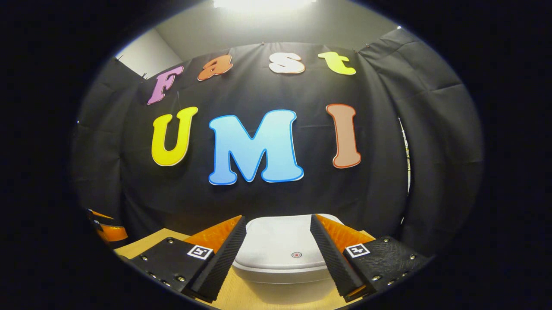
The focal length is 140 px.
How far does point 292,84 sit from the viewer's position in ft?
1.691

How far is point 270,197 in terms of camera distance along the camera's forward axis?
19.29 inches

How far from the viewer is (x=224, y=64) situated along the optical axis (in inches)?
20.97

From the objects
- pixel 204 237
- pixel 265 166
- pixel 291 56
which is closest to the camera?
pixel 204 237

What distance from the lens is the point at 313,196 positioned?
499 mm

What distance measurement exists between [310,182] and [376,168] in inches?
13.33

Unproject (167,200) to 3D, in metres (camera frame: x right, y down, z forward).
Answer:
(-0.543, 0.235, 0.483)

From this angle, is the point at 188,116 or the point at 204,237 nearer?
the point at 204,237

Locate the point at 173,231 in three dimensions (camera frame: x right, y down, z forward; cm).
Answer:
(-60.0, 47.9, 50.4)

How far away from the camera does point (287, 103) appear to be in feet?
1.650

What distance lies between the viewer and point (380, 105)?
0.486 meters

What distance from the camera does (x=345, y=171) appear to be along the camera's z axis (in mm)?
506

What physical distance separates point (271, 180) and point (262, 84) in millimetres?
464

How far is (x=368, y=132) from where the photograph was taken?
51.3cm

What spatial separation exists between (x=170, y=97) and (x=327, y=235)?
2.889 feet

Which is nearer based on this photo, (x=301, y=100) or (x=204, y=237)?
(x=204, y=237)

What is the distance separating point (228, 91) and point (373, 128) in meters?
0.689

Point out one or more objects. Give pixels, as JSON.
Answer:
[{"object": "shut bin lid", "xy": [280, 243]}]
